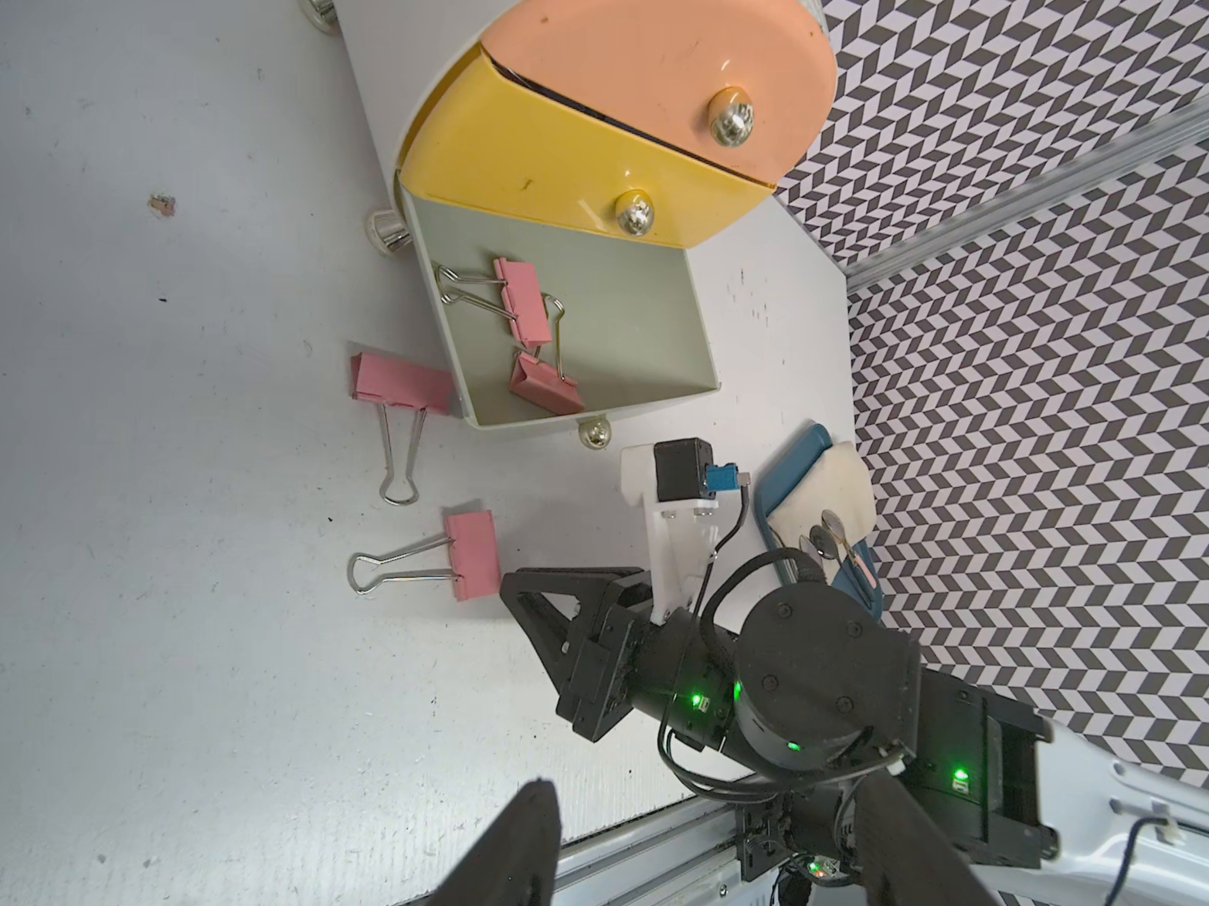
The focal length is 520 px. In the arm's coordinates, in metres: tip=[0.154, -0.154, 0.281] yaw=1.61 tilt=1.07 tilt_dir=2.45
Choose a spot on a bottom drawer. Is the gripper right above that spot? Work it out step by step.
Bottom drawer: pixel (637, 355)
Where the gripper would land: (683, 790)
Error right in the image ≈ 0.189 m (as if seen from straight overhead; perspective puts the point's pixel left of the landing spot)
Error up in the image ≈ 0.230 m
Image right, in the arm's axes = (cos(yaw), sin(yaw)) = (cos(1.61), sin(1.61)) = (-0.039, 0.999)
Image up, in the arm's axes = (-sin(yaw), cos(yaw)) = (-0.999, -0.039)
Move = error right × image right + error up × image up = 0.189 × (-0.039, 0.999) + 0.230 × (-0.999, -0.039) = (-0.237, 0.180) m
New position = tip + move = (0.154, -0.154) + (-0.237, 0.180) = (-0.083, 0.026) m
Distance to move = √((-0.237)² + 0.180²) = 0.298 m
Lined up (within 0.02 m)? 0.298 ≥ 0.02, so no
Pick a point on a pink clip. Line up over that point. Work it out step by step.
Pink clip: pixel (524, 303)
Where the gripper would land: (683, 790)
Error right in the image ≈ 0.099 m (as if seen from straight overhead; perspective puts the point's pixel left of the landing spot)
Error up in the image ≈ 0.239 m
Image right, in the arm's axes = (cos(yaw), sin(yaw)) = (cos(1.61), sin(1.61)) = (-0.039, 0.999)
Image up, in the arm's axes = (-sin(yaw), cos(yaw)) = (-0.999, -0.039)
Move = error right × image right + error up × image up = 0.099 × (-0.039, 0.999) + 0.239 × (-0.999, -0.039) = (-0.243, 0.090) m
New position = tip + move = (0.154, -0.154) + (-0.243, 0.090) = (-0.089, -0.064) m
Distance to move = √((-0.243)² + 0.090²) = 0.259 m
Already lined up (within 0.02 m)? 0.259 ≥ 0.02, so no
